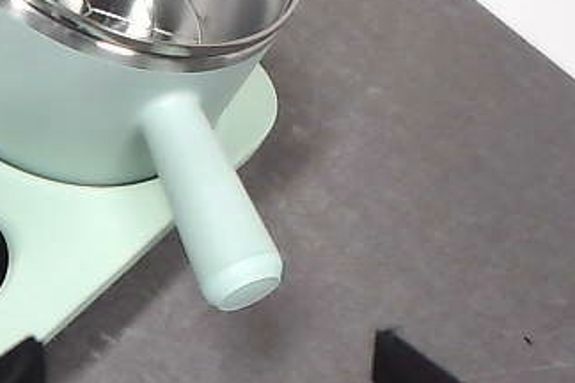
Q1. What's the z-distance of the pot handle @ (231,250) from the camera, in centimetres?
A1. 28.4cm

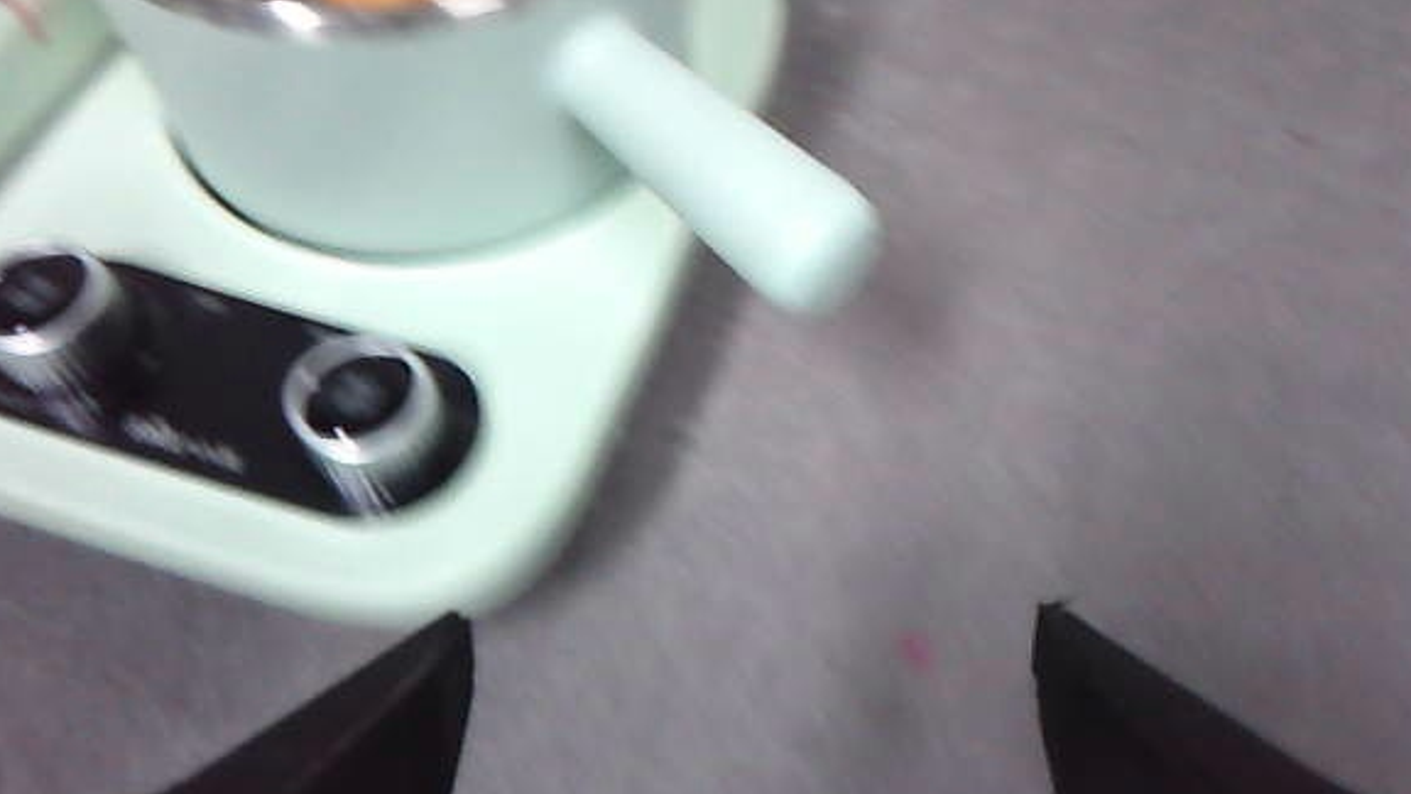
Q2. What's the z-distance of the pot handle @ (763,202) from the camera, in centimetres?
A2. 24.1cm

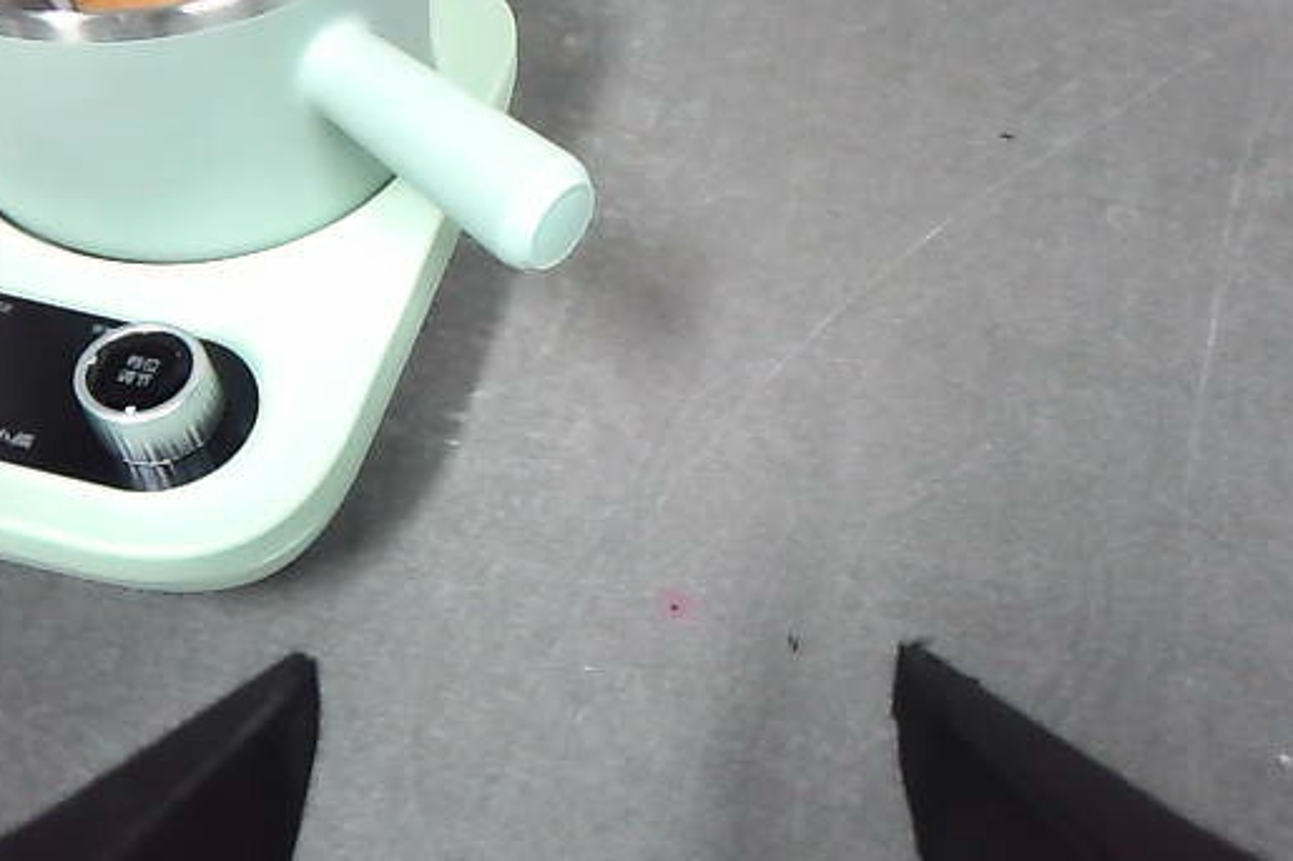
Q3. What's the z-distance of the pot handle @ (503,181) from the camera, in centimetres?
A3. 27.6cm

